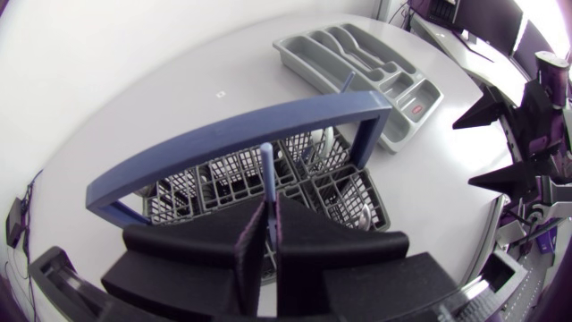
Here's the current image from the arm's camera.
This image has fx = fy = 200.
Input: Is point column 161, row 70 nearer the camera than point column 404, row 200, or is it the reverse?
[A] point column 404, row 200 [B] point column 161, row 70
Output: A
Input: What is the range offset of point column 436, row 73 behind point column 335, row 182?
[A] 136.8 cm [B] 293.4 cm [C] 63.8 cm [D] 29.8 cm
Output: D
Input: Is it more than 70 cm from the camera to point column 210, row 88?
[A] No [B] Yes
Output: A
